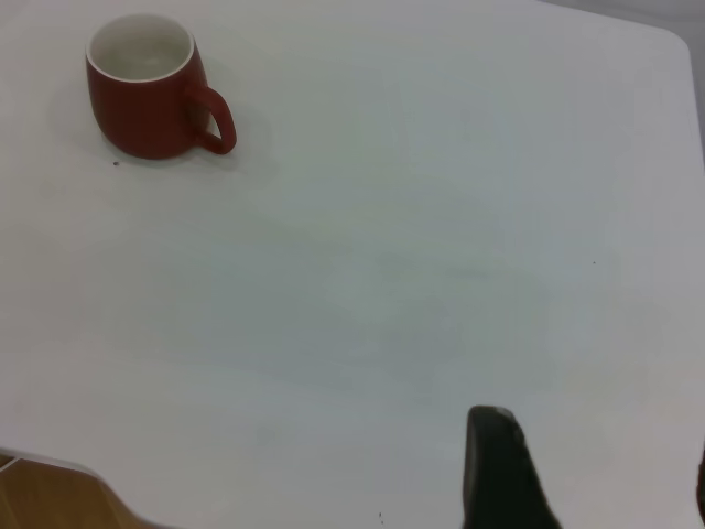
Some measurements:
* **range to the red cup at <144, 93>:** 514mm.
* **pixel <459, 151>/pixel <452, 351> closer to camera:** Pixel <452, 351>.
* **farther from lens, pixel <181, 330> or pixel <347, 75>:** Pixel <347, 75>.
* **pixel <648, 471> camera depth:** 482mm.
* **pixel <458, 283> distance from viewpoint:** 547mm.
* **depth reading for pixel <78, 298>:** 512mm.
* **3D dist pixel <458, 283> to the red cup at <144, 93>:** 287mm.
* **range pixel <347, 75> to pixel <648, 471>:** 433mm.
